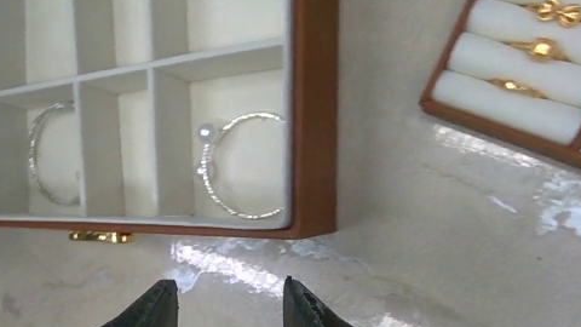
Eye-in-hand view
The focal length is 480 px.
[INFO] distance, fingertips to the brown-edged tray near (519,115) (millimeters): 139
